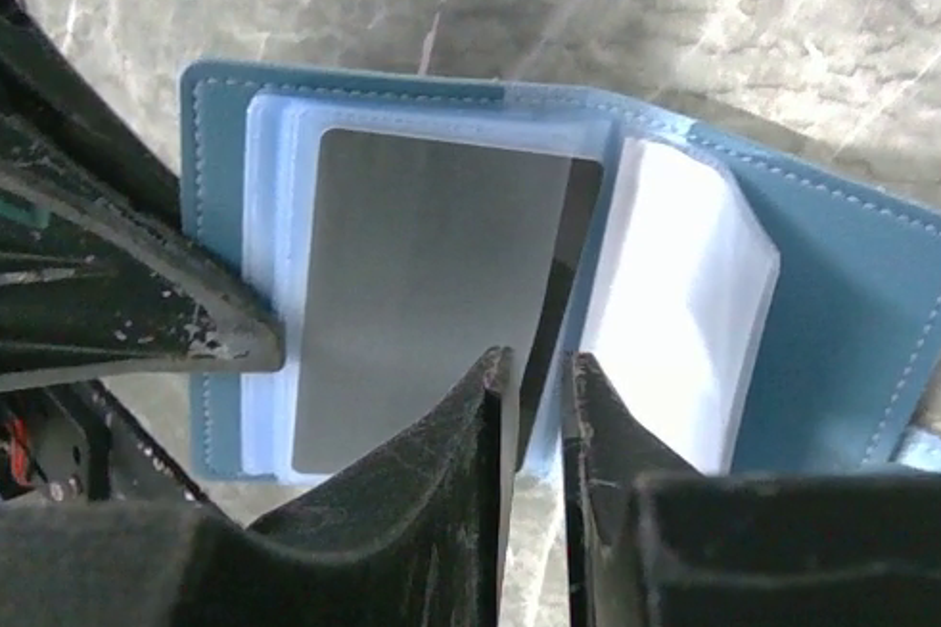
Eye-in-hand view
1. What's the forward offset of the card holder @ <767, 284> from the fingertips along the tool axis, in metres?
0.010 m
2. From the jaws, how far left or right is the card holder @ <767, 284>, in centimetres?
4.0 cm right
